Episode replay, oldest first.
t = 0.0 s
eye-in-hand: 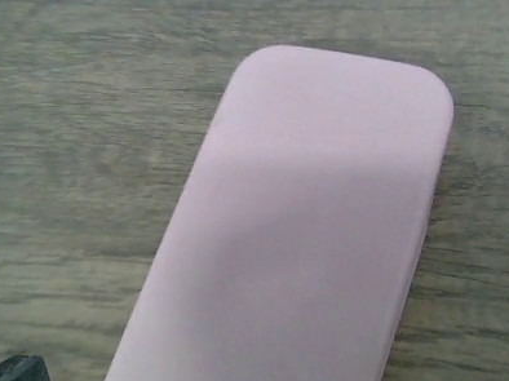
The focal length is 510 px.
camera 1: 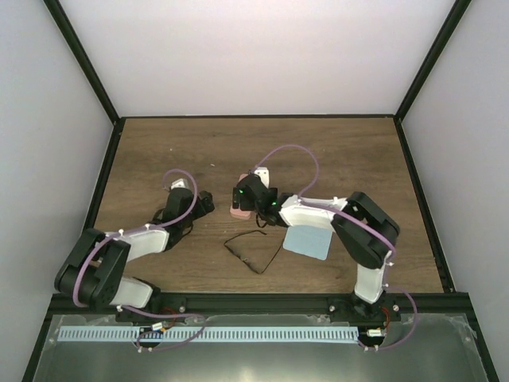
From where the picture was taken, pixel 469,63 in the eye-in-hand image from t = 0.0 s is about 17.2 cm away.
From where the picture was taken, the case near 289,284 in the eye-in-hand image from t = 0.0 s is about 13.2 cm away.
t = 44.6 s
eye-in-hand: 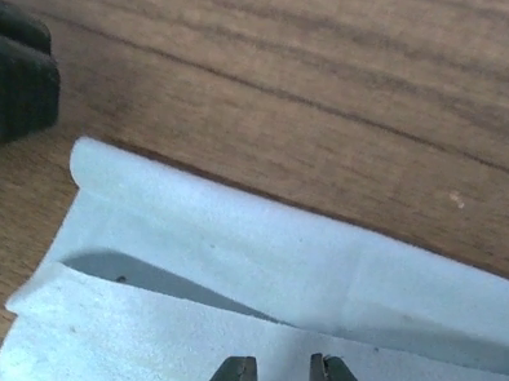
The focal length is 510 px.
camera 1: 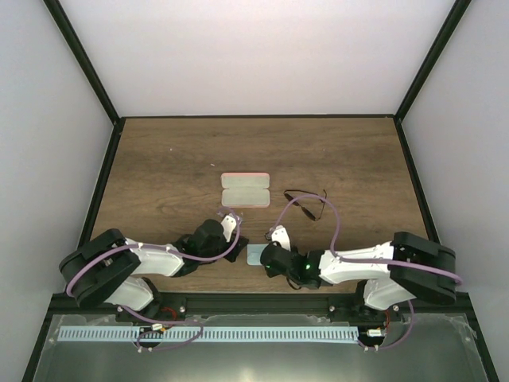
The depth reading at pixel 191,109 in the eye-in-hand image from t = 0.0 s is 19.7 cm.
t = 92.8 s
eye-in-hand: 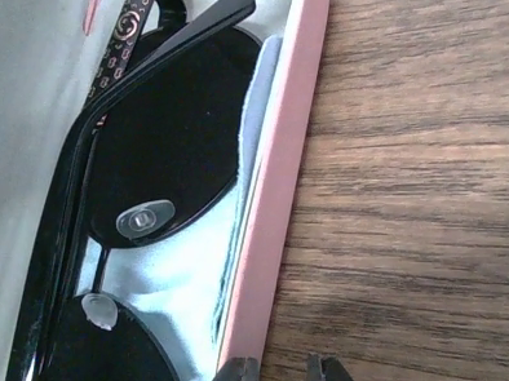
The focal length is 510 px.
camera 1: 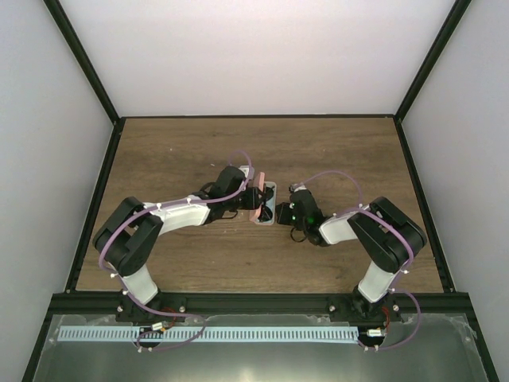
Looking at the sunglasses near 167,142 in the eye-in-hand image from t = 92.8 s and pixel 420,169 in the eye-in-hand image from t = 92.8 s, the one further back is the sunglasses near 167,142 in the eye-in-hand image from t = 92.8 s.
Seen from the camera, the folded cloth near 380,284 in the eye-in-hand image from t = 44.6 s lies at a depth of 10.8 cm.
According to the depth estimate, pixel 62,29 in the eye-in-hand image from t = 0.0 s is 23.2 cm from the camera.
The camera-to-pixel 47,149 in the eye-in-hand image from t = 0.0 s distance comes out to 20.9 cm.
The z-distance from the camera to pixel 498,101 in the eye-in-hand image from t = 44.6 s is 11.8 cm.
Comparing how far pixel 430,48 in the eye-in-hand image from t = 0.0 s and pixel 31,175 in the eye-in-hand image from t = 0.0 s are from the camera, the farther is pixel 31,175 in the eye-in-hand image from t = 0.0 s.
